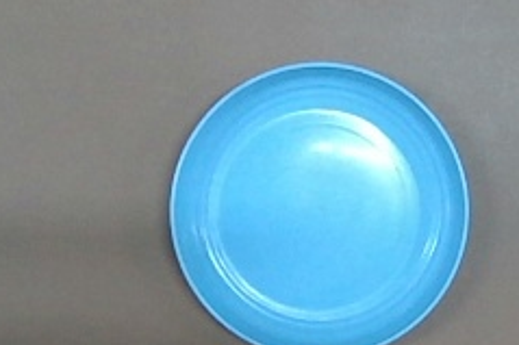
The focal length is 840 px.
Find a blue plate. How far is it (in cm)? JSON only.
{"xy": [322, 192], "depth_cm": 57.4}
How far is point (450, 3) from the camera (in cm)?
56.7
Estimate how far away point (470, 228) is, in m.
0.58
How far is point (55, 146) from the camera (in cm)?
57.8
